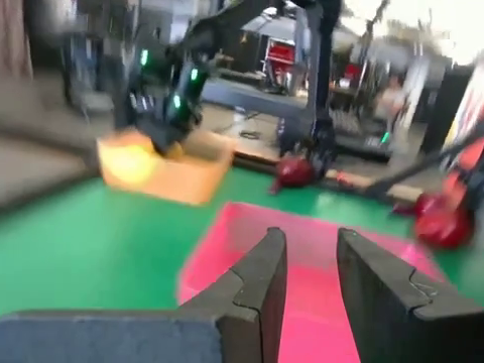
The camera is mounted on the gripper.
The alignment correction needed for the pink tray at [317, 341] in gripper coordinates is 0.7 inches to the right and 6.3 inches down.
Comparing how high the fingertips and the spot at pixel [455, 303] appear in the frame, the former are higher.
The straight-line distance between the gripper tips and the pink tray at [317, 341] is 7.7 inches.
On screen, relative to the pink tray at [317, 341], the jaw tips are higher.
